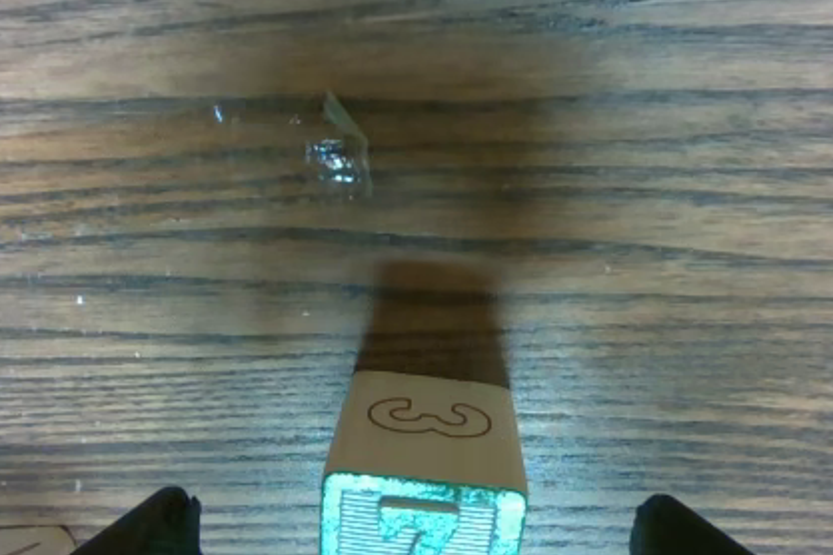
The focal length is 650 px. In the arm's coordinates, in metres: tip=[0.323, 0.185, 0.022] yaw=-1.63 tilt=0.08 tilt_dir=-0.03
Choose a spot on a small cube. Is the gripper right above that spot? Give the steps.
Small cube: pixel (426, 472)
Spot straight below the gripper: (430, 526)
Error right in the image ≈ -0.001 m
Error up in the image ≈ 0.009 m
Image right, in the arm's axes = (cos(yaw), sin(yaw)) = (cos(-1.63), sin(-1.63)) = (-0.059, -0.998)
Image up, in the arm's axes = (-sin(yaw), cos(yaw)) = (0.998, -0.059)
Move = error right × image right + error up × image up = -0.001 × (-0.059, -0.998) + 0.009 × (0.998, -0.059) = (0.009, 0.000) m
Target = tip + move = (0.323, 0.185) + (0.009, 0.000) = (0.332, 0.185) m
Distance to move = √(0.009² + 0.000²) = 0.009 m
Lined up (within 0.02 m)? 0.009 < 0.02, so yes
